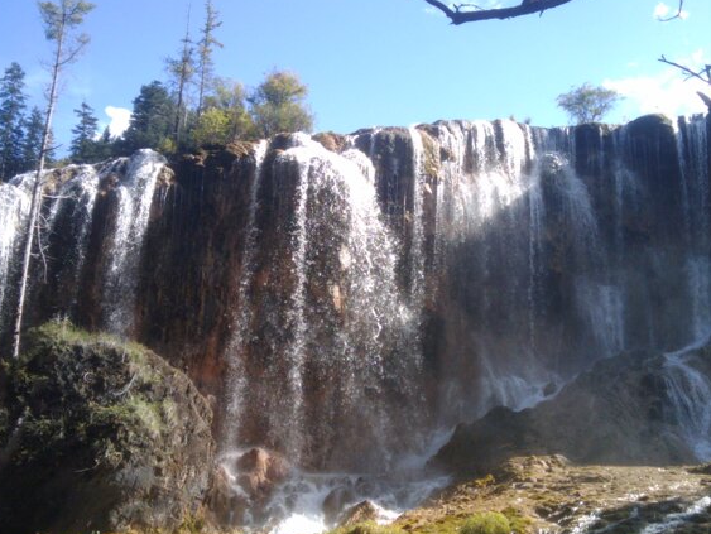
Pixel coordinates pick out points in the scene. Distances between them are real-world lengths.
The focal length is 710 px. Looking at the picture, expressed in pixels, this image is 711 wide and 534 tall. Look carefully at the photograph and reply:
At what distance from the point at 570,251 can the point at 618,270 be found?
5.87ft

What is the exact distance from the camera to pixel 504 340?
23.1 metres

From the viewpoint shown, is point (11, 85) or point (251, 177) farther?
point (11, 85)

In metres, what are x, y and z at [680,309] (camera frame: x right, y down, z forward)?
(10.88, 1.44, 23.79)

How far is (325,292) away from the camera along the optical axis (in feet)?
68.4

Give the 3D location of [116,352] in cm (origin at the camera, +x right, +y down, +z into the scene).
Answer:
(-459, 165, 1371)

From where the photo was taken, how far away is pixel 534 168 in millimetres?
25632

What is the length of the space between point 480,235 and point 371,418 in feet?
24.8

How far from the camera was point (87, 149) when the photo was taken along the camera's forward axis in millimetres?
37964

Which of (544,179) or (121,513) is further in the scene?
(544,179)

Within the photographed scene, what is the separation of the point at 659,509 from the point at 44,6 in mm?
20614

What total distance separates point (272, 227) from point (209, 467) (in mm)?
8858

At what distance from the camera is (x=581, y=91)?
43913 millimetres

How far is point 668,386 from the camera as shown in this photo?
1773 centimetres

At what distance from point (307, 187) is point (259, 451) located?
26.6 feet

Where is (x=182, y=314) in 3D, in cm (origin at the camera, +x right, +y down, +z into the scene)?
(-505, 140, 2083)

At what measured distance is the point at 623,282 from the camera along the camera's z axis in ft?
79.8

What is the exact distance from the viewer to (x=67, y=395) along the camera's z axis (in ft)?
42.6

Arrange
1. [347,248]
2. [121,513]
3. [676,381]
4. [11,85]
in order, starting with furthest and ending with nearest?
[11,85]
[347,248]
[676,381]
[121,513]

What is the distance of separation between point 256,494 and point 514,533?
26.9ft

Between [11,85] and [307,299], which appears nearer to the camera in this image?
[307,299]

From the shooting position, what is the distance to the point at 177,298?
2100cm

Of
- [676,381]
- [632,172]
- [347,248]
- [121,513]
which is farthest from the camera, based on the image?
[632,172]
